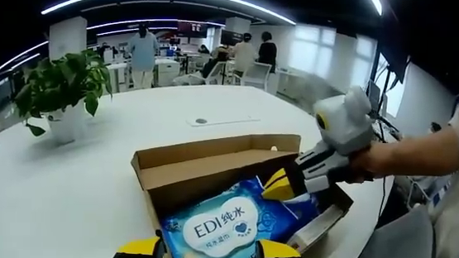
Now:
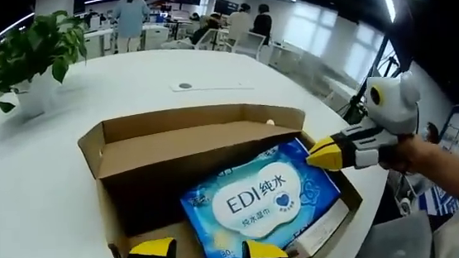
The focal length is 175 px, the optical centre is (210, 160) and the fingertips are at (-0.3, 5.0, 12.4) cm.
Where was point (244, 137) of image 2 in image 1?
[251, 161]
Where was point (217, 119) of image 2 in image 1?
[232, 148]
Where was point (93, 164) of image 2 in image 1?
[140, 180]
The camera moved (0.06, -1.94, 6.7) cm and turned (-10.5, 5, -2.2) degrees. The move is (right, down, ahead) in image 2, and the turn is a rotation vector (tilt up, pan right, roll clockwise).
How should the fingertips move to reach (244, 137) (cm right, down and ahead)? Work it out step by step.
In image 1: (251, 161)
Lens distortion: small
With the camera's turn undone = (251, 161) rotated by (10.5, -5, 2.2) degrees = (236, 130)
Parallax in x = 236 − 244 = -8 px, too small to triangulate
Depth ≈ 22.3 cm
Right of the camera ≈ 4.5 cm
Down from the camera ≈ -3.0 cm
Offset = (right, down, depth) − fingertips = (4.5, -3.0, 22.3) − (-0.3, 5.0, 12.4) = (4.8, -8.0, 9.9) cm
Between the fingers? no
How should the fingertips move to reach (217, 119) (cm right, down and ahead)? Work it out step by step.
In image 1: (232, 148)
Lens distortion: small
With the camera's turn undone = (232, 148) rotated by (10.5, -5, 2.2) degrees = (218, 116)
Parallax in y = 116 − 119 = -3 px, too small to triangulate
Depth ≈ 34.9 cm
Right of the camera ≈ 1.6 cm
Down from the camera ≈ -8.4 cm
Offset = (right, down, depth) − fingertips = (1.6, -8.4, 34.9) − (-0.3, 5.0, 12.4) = (1.9, -13.4, 22.5) cm
Between the fingers? no
